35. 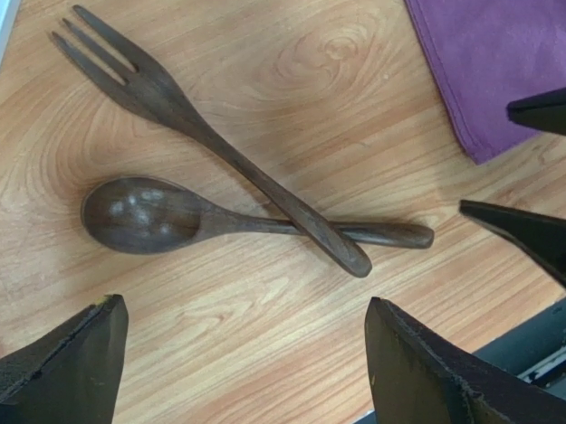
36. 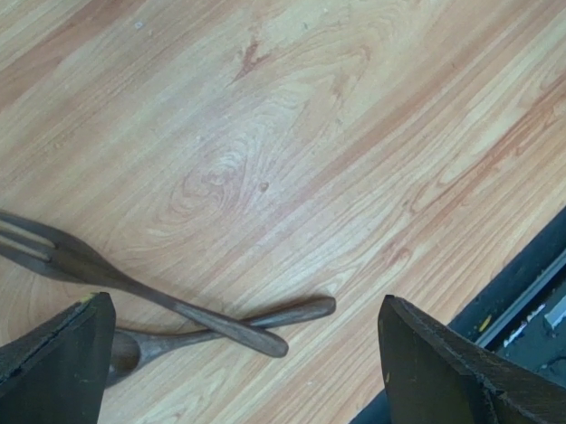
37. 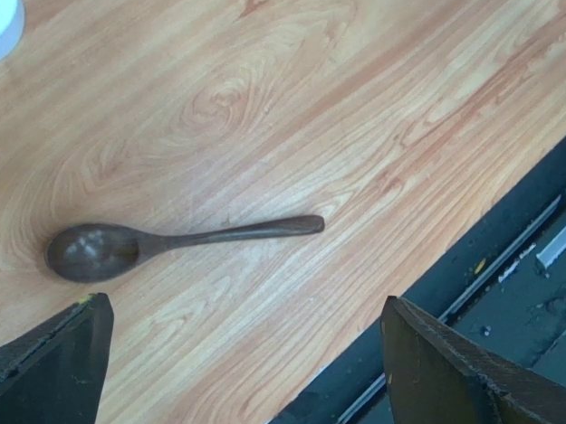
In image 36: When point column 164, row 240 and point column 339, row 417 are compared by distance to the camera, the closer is point column 164, row 240.
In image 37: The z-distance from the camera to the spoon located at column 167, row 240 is 32.5 centimetres.
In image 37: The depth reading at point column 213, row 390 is 33.3 centimetres.
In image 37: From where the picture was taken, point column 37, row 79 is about 31.6 centimetres away.
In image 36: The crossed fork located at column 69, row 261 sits 28.3 centimetres from the camera.
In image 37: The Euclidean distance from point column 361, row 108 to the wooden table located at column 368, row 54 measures 3.7 centimetres.
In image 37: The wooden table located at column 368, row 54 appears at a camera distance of 38.9 centimetres.
